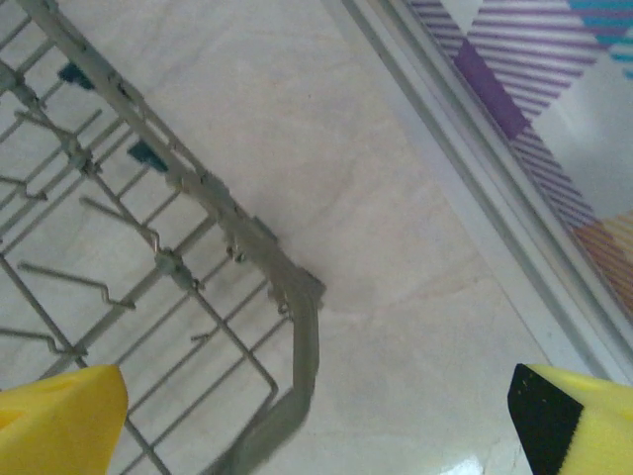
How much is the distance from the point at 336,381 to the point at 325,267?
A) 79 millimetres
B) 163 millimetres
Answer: A
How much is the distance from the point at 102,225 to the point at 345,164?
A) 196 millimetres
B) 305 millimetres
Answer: A
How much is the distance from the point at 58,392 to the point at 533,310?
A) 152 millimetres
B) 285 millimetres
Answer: B
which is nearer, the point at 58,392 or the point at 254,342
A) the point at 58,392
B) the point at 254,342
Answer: A
